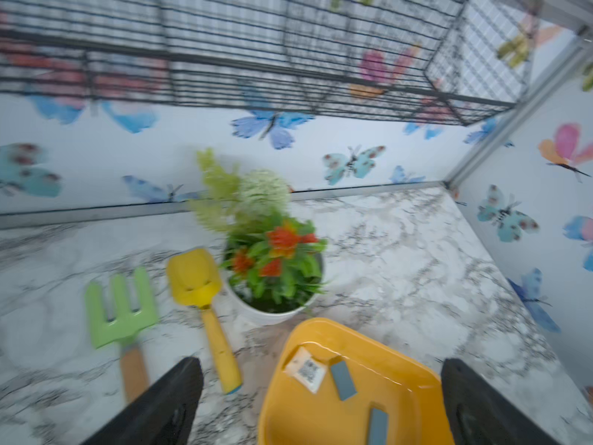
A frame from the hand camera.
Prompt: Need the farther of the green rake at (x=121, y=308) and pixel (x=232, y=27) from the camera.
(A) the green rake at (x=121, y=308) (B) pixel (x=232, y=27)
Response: (A) the green rake at (x=121, y=308)

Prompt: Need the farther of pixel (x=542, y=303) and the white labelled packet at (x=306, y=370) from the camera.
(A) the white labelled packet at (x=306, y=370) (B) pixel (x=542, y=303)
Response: (B) pixel (x=542, y=303)

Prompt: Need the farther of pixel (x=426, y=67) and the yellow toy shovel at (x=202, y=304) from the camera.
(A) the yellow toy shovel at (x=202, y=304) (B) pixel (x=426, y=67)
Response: (B) pixel (x=426, y=67)

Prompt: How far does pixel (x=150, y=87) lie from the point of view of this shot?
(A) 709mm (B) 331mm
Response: (B) 331mm

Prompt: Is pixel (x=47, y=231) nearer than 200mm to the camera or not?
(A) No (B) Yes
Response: (A) No

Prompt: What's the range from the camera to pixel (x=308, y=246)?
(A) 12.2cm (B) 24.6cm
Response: (B) 24.6cm

